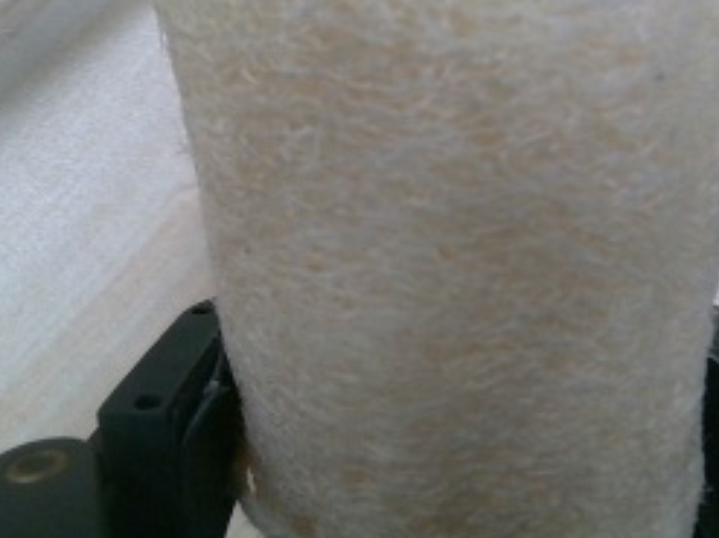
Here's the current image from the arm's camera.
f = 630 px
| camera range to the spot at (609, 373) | 47 millimeters |
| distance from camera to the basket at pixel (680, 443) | not in view |
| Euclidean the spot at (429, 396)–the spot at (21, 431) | 114 millimeters |
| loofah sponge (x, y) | (470, 280) |
